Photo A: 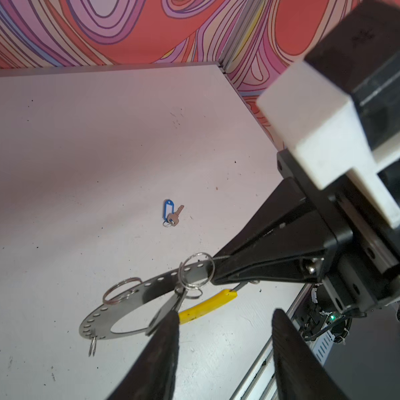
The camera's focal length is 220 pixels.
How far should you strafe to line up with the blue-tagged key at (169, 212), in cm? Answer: 11.7 to the left
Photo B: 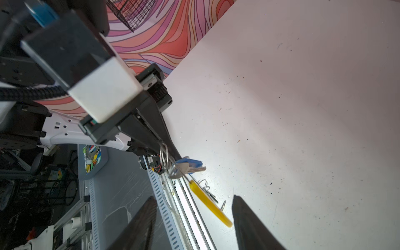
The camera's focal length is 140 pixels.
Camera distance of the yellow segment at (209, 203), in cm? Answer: 11.6
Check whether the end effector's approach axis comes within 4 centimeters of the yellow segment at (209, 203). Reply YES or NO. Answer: YES.
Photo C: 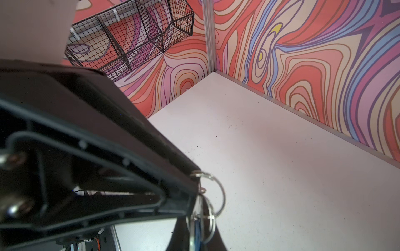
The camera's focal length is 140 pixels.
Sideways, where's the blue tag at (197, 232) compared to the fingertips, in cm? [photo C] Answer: 0.3 to the right
